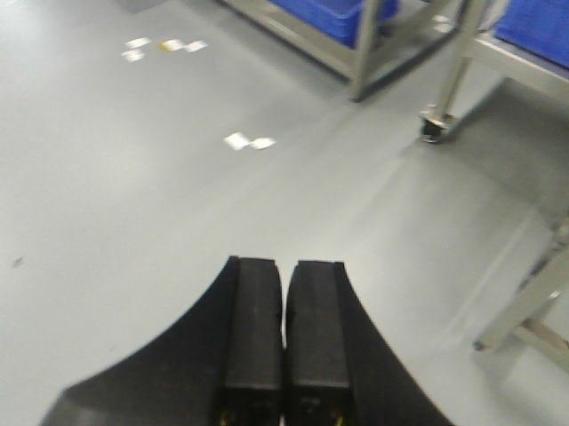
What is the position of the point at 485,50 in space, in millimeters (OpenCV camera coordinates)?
(546, -375, 1169)

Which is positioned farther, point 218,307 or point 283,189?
point 283,189

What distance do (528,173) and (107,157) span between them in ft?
4.241

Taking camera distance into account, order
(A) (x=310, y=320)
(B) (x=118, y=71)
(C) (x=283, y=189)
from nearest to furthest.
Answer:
(A) (x=310, y=320) < (C) (x=283, y=189) < (B) (x=118, y=71)

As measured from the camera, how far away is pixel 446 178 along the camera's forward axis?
1378 mm

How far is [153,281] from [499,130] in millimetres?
1201

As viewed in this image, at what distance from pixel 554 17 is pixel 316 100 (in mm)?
748

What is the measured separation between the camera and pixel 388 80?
166.3 cm

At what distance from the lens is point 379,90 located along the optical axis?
1627 mm

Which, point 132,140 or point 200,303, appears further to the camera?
point 132,140

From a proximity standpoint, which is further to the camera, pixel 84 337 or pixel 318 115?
pixel 318 115

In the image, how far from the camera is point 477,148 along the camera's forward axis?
4.777 feet

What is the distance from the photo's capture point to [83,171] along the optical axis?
4.246 feet

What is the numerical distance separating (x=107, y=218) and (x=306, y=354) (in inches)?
46.68

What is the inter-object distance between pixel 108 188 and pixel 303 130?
644mm

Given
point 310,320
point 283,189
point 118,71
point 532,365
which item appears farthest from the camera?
point 118,71

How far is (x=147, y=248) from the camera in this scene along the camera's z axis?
1164mm

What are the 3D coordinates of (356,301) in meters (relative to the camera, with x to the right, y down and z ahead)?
(0.020, 0.027, 0.111)

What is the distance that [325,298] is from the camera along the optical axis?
0.108 meters

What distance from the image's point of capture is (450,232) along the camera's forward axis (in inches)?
49.16

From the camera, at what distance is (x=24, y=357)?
39.96 inches

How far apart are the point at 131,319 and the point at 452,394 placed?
74.2 cm

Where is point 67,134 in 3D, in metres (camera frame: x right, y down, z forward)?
(-0.668, -0.191, 1.432)
